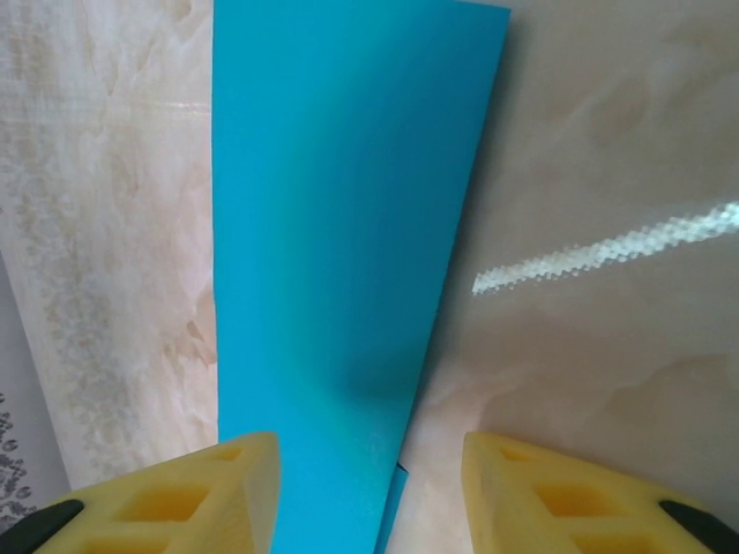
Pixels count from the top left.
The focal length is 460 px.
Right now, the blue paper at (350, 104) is 3 inches from the gripper tips.
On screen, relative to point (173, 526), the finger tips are higher.
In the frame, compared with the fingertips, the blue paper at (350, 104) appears higher.
